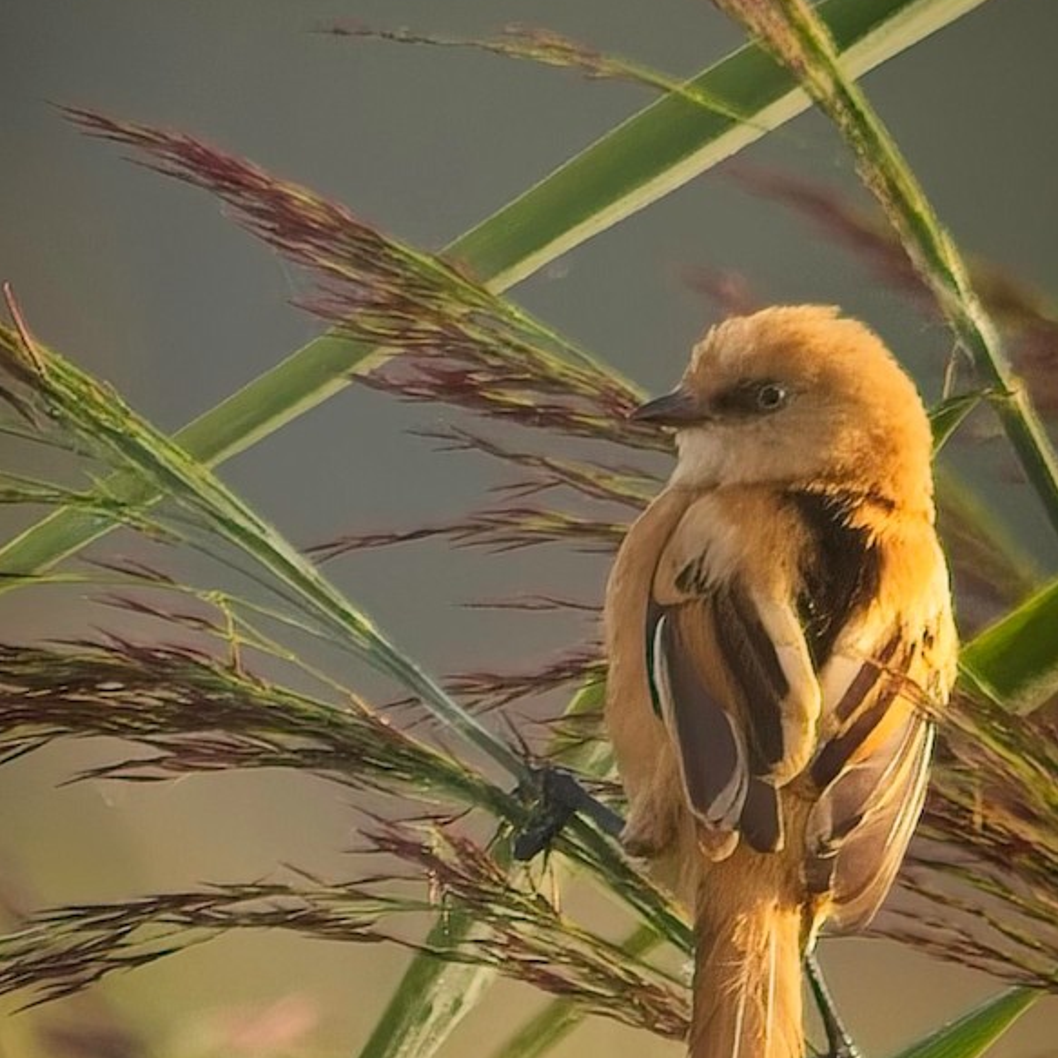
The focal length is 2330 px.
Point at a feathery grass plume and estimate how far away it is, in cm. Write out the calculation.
Position in the image: (398, 298)
Edge pixels: (80, 111), (616, 429)
Apparent span = √((616 − 80)² + (429 − 111)²) = 623 px
Real span ≈ 8.7 cm
Depth = focal length × real span / apparent span = 2330 × 8.7 / 623 = 32.5 cm
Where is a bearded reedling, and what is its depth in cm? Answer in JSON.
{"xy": [770, 724], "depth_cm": 31.2}
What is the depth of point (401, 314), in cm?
32.6
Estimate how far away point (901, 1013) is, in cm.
33.0
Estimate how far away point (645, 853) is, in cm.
31.4
